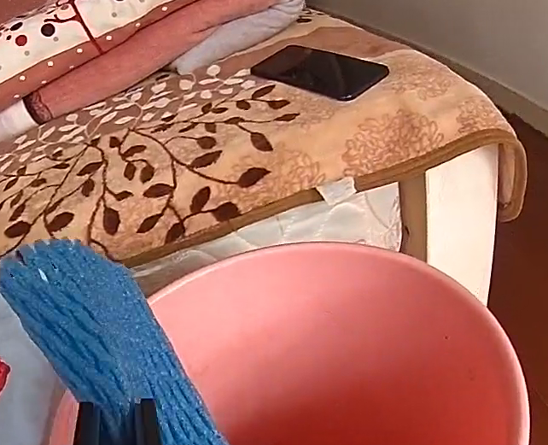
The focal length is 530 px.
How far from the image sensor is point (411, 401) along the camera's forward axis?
316mm

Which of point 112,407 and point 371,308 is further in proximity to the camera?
point 371,308

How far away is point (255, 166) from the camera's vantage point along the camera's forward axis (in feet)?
1.504

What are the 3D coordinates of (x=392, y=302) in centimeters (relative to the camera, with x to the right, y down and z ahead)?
(6.9, 4.3, 29.5)

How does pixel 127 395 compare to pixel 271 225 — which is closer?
pixel 127 395

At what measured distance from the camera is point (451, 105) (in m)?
0.478

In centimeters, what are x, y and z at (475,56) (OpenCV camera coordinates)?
(67.9, -53.4, 157.0)

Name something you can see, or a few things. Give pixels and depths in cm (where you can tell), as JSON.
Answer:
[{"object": "round pink plastic bucket", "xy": [422, 356], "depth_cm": 29.2}, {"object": "blue foam fruit net", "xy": [114, 339]}]

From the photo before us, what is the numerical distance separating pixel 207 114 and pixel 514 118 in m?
1.229

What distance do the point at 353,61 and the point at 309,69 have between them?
0.049 m

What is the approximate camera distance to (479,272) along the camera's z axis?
23.33 inches

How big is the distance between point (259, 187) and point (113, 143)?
0.170m

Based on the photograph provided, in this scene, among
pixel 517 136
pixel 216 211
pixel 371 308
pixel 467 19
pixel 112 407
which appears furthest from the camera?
pixel 467 19

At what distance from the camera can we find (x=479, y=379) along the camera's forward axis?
0.241m

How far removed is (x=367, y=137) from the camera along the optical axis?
1.554ft

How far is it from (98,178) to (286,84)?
22.0 centimetres

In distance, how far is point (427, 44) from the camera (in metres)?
1.815

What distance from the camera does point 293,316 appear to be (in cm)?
32.7
